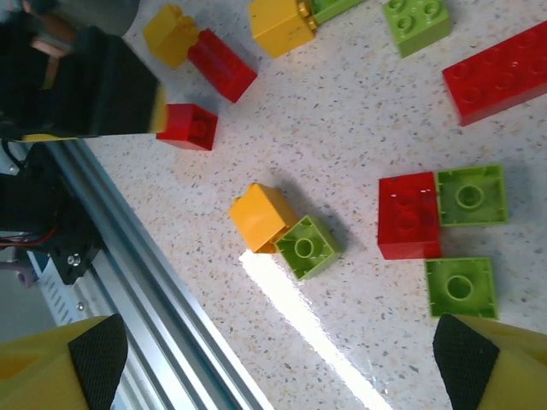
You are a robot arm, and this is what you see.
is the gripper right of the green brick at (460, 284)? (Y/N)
N
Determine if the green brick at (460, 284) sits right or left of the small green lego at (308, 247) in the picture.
Right
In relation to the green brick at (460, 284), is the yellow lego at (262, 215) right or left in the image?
Left
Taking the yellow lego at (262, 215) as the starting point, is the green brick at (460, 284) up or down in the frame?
Down
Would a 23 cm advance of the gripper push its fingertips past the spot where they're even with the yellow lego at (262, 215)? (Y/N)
Y
